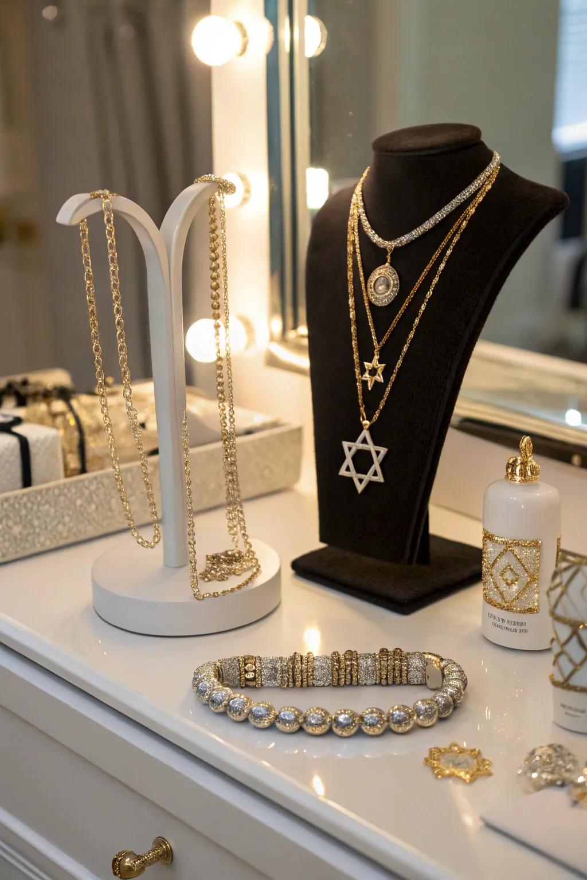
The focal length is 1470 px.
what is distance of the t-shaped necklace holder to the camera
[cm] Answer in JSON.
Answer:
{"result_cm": 83.8}
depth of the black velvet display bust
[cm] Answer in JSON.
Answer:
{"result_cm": 81.6}
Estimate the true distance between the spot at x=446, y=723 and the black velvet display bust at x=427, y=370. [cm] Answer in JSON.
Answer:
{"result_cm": 20.2}
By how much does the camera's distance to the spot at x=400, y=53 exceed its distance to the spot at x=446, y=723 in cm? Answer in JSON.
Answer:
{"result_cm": 24.6}
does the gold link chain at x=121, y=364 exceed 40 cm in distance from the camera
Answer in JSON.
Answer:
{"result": true}
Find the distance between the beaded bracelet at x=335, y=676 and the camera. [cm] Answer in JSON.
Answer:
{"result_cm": 74.8}
